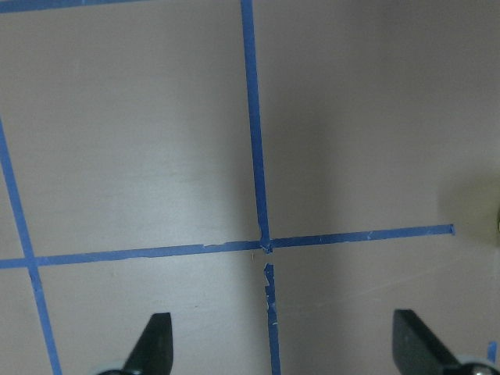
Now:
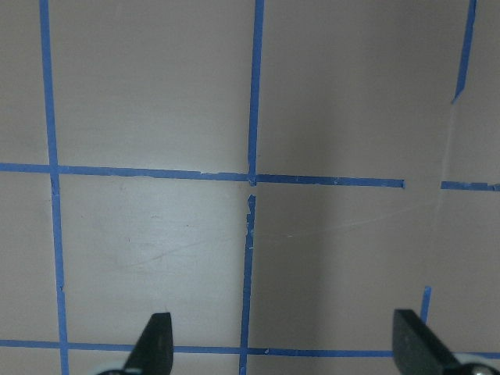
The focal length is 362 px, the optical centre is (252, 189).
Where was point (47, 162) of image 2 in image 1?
[21, 255]
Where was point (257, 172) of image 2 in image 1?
[271, 236]
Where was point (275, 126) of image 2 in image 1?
[287, 180]
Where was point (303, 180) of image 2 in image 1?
[329, 240]
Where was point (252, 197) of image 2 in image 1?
[269, 266]
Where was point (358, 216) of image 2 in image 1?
[400, 273]
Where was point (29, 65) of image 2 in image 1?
out of view
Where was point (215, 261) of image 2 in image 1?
[234, 342]
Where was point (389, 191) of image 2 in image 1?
[436, 239]
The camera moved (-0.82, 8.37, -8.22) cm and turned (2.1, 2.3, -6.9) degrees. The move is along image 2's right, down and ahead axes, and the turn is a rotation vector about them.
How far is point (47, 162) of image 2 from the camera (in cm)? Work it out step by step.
In image 1: (21, 255)
Lens distortion: small
Corrected for the turn = (21, 255) rotated by (-2.1, -2.3, 6.9) degrees = (-9, 241)
Parallax in y = 241 - 162 = 79 px
Pixels from centre = 241 - 189 = 52 px
Depth = (focal length * move down - pixels from centre * move ahead) / parallax = (362 * 8.37 - 52 * (-8.22)) / 79 = (3029.94 - (-427.44)) / 79 = 3457.38 / 79 = 43.8 cm
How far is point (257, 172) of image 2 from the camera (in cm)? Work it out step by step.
In image 1: (271, 236)
Lens distortion: small
Corrected for the turn = (271, 236) rotated by (-2.1, -2.3, 6.9) degrees = (250, 251)
Parallax in y = 251 - 172 = 79 px
Pixels from centre = 251 - 189 = 62 px
Depth = (focal length * move down - pixels from centre * move ahead) / parallax = (362 * 8.37 - 62 * (-8.22)) / 79 = (3029.94 - (-509.64)) / 79 = 3539.58 / 79 = 44.8 cm
